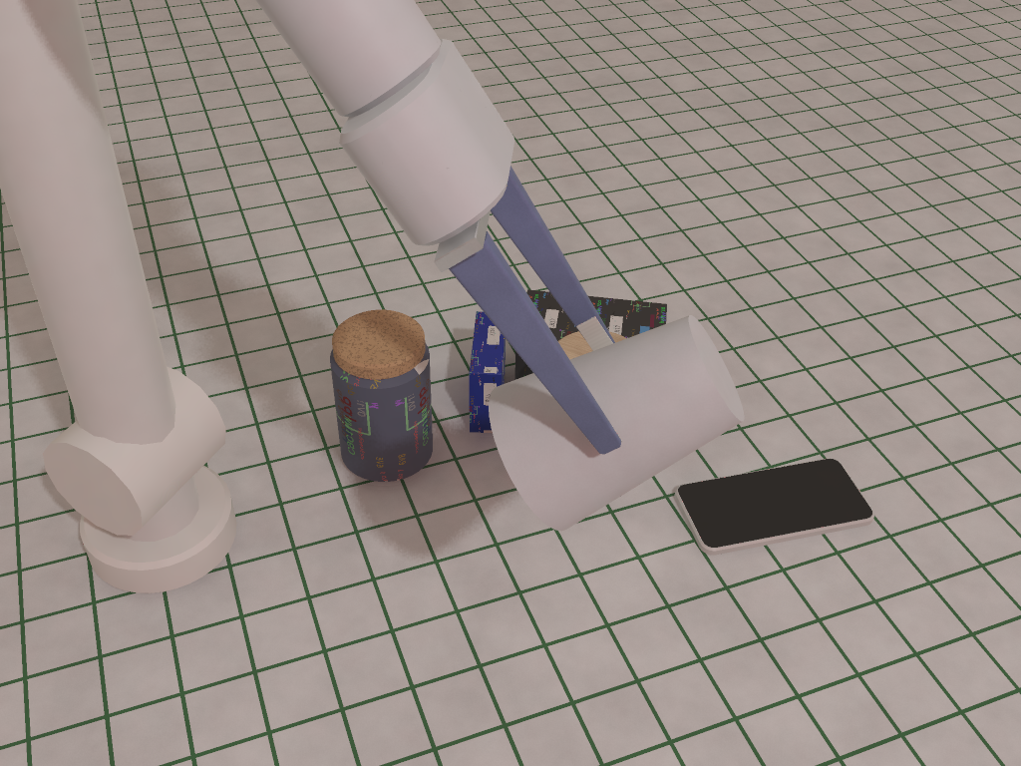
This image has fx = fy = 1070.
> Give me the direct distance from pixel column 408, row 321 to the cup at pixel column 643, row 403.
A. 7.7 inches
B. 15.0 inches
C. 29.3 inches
B
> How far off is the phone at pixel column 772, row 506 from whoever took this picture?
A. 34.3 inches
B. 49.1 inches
A
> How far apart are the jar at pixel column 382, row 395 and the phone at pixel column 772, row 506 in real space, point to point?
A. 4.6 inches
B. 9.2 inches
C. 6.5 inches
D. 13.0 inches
D
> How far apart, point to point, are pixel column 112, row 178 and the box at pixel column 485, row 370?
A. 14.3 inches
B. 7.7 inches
A
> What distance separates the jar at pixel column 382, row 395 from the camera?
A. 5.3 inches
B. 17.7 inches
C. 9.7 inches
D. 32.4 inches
D
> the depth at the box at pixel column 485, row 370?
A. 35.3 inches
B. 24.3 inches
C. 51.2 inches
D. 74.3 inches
A
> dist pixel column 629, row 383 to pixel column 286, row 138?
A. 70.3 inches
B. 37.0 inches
B
